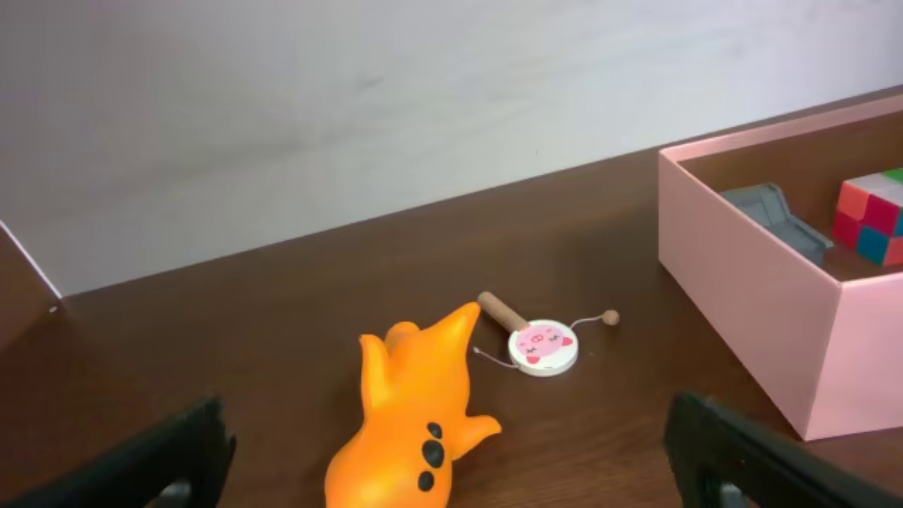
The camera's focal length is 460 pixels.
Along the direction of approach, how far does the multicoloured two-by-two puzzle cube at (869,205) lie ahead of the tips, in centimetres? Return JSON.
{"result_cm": 24.4}
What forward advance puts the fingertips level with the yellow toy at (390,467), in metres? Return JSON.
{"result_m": 0.079}
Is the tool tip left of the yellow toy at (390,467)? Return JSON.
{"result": false}
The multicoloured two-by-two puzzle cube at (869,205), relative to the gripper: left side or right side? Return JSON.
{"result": "right"}
